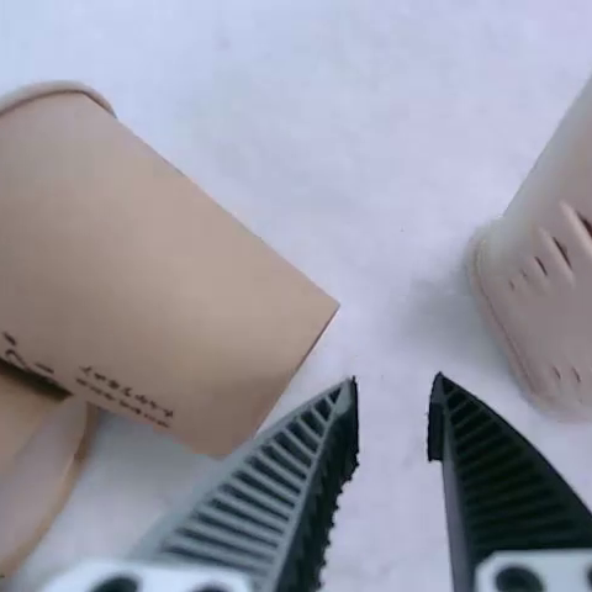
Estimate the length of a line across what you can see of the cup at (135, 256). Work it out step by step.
Physical size: about 5.7 cm
Endpoints: (35, 372), (196, 186)
Apparent size = sqrt((196 - 35)^2 + (372 - 186)^2) = 246 px
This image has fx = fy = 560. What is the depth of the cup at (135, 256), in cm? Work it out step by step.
Distance from the camera = focal length * physical size / apparent size = 560 * 5.7 / 246 = 13.0 cm
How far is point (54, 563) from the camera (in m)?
0.175
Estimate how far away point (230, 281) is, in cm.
12.9
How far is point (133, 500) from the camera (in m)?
0.176
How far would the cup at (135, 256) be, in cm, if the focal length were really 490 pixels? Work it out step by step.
Distance from the camera = focal length * physical size / apparent size = 490 * 5.7 / 246 = 11.4 cm
